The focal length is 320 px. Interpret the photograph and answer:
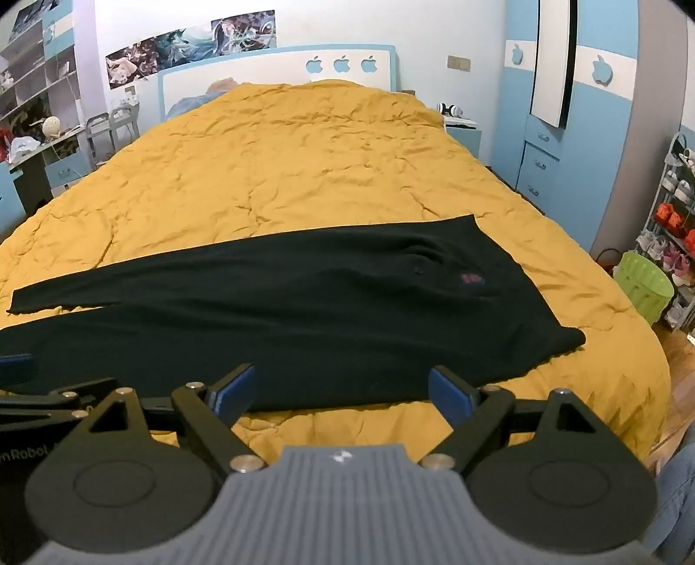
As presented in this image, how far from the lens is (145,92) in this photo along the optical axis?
1708mm

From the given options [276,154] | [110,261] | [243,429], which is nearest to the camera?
[243,429]

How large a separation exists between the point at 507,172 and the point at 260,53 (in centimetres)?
188.5

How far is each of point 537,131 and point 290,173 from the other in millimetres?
1673

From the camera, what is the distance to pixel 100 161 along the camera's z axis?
5.327ft

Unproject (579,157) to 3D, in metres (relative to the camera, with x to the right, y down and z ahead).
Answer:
(1.221, -0.698, 1.278)

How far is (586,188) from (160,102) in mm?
2664

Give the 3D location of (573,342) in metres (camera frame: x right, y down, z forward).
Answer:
(0.244, 0.054, 0.286)

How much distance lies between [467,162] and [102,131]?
208.0 centimetres

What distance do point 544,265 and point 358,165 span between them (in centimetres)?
56.9

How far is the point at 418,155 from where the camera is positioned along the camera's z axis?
96.4 centimetres

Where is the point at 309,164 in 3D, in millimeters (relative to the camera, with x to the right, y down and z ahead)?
(-96, -361, 881)

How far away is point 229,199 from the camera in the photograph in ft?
2.339

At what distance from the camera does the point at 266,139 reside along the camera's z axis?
1.168 meters

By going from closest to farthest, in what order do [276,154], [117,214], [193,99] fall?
[117,214]
[276,154]
[193,99]

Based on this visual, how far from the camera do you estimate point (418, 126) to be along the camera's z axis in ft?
4.269

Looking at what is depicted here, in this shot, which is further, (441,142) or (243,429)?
(441,142)

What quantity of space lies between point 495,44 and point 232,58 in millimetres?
1819

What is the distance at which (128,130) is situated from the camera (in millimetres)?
1699

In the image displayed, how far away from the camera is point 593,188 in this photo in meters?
1.238

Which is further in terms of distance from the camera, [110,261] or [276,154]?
[276,154]

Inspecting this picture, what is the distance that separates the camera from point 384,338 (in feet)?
1.083
